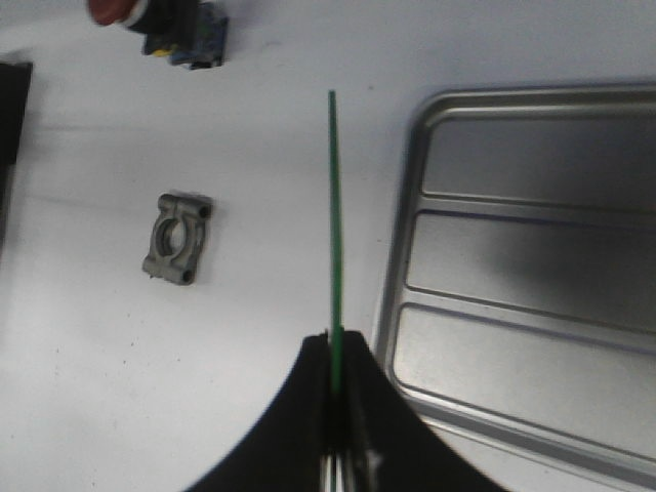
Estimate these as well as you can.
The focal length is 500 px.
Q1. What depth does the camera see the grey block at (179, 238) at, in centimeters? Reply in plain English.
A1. Along the camera's viewing axis, the grey block at (179, 238) is 32.7 centimeters out.

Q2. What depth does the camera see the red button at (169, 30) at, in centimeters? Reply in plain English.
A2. Along the camera's viewing axis, the red button at (169, 30) is 29.6 centimeters out.

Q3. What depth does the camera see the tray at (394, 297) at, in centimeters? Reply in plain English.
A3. Along the camera's viewing axis, the tray at (394, 297) is 23.8 centimeters out.

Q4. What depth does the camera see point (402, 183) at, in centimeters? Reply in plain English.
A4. Along the camera's viewing axis, point (402, 183) is 23.6 centimeters out.

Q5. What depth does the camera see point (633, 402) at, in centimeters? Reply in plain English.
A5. Along the camera's viewing axis, point (633, 402) is 18.4 centimeters out.

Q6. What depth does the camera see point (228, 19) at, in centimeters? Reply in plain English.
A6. Along the camera's viewing axis, point (228, 19) is 32.5 centimeters out.

